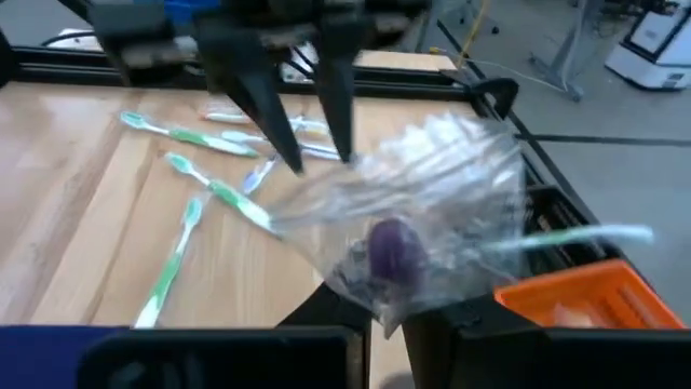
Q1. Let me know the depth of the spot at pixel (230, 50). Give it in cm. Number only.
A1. 17.0

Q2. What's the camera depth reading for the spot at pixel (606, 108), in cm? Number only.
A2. 257.6

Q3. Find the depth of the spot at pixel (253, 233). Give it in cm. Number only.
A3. 37.0

